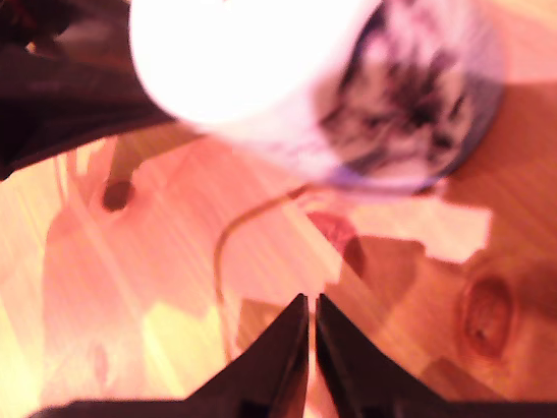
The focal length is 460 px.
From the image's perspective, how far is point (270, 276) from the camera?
0.606 feet

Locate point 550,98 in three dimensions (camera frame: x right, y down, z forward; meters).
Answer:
(0.079, -0.032, 0.132)

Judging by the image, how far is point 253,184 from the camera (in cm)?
19.7

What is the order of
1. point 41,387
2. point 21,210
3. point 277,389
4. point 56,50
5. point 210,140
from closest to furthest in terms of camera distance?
1. point 277,389
2. point 56,50
3. point 210,140
4. point 41,387
5. point 21,210

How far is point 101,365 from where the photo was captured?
0.783 ft

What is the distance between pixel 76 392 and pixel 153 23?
208 millimetres

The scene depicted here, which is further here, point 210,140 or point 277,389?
point 210,140

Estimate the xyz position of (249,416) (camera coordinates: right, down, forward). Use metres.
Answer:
(-0.004, 0.027, 0.060)

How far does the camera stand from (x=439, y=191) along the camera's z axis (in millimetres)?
149

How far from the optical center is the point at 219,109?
0.103 m

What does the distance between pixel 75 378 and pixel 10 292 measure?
0.088 meters

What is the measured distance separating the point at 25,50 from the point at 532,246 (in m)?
0.164

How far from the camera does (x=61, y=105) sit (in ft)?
0.526

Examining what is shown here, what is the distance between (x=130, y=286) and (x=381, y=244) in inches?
5.31

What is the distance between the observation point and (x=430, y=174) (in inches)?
5.81

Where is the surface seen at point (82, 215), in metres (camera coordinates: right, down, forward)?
(-0.109, 0.003, 0.267)

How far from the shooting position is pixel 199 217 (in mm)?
213

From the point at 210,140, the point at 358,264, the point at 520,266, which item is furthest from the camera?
the point at 210,140

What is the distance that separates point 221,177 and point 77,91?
74 mm

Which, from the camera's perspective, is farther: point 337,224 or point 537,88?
point 337,224

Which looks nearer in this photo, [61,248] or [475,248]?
[475,248]

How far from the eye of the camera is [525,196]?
133 mm

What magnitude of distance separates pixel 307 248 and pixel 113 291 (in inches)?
4.65
